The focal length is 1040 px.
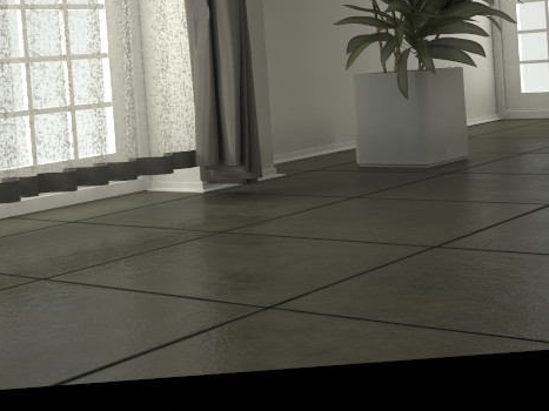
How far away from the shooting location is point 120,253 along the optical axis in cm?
248

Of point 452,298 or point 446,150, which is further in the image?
point 446,150

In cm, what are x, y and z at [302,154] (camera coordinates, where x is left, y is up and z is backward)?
(-12, 22, -449)

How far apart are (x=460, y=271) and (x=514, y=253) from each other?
202 mm

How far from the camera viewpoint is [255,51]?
3.76 meters

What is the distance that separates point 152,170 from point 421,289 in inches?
60.0

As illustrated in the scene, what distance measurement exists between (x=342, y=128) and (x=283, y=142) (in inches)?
17.5

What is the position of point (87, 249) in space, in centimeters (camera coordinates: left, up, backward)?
(46, -11, -256)

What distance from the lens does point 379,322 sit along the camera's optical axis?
1699mm

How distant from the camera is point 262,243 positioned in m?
2.48

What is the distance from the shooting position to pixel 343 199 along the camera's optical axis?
3.14 metres

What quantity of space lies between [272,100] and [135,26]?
3.89 ft

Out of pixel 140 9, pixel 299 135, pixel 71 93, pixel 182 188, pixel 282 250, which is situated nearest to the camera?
pixel 282 250

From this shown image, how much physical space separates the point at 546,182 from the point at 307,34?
1.61 meters

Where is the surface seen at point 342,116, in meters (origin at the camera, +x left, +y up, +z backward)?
(-0.31, 0.40, -4.73)

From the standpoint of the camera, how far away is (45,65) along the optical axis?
2.93 meters

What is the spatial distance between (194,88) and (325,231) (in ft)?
3.16

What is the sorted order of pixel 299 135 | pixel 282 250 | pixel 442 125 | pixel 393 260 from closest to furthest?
pixel 393 260
pixel 282 250
pixel 442 125
pixel 299 135

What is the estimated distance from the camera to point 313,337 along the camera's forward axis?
163cm

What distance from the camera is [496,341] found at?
155 cm

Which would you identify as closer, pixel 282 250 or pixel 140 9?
pixel 282 250

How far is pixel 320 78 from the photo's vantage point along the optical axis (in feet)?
15.0

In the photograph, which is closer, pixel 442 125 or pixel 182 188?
pixel 182 188
